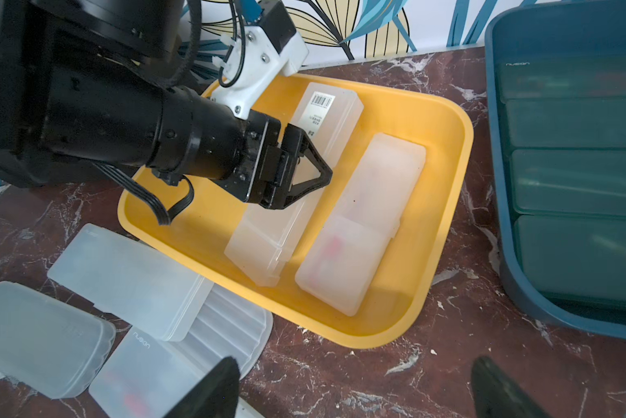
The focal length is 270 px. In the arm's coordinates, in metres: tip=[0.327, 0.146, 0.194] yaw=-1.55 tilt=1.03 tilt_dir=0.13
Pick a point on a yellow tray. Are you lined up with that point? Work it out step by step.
Yellow tray: pixel (426, 119)
Going straight down, the gripper lands at: (389, 388)
Offset right in the image ≈ 0.059 m
Offset up in the image ≈ 0.238 m
Image right, in the arm's axes = (cos(yaw), sin(yaw)) = (cos(-1.55), sin(-1.55)) = (0.021, -1.000)
Image up, in the arm's axes = (-sin(yaw), cos(yaw)) = (1.000, 0.021)
Move = offset right * image right + offset up * image up = 0.059 * (0.021, -1.000) + 0.238 * (1.000, 0.021) = (0.239, -0.054) m
Goal = tip + move = (0.327, 0.146) + (0.239, -0.054) = (0.566, 0.092) m
Distance to move = sqrt(0.239^2 + (-0.054)^2) = 0.245 m
Lined up (within 0.02 m)? 0.245 >= 0.02, so no
